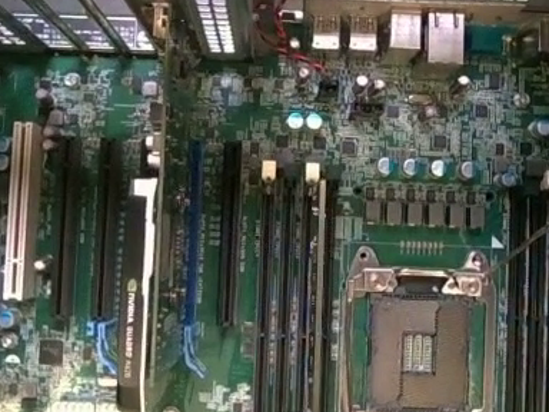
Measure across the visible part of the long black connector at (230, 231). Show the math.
True size ≈ 9.1 cm
Edges: (227, 328), (233, 142)
Size in pixels = √((233 - 227)² + (328 - 142)²) = 186 px
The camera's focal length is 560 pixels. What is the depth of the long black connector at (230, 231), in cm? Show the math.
Depth = focal length × true size / size in pixels = 560 × 9.1 / 186 = 27.4 cm
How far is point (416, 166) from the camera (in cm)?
27.6
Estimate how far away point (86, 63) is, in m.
0.29
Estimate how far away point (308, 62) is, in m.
0.27
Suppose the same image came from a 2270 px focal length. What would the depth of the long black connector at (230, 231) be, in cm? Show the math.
Depth = focal length × true size / size in pixels = 2270 × 9.1 / 186 = 111.1 cm
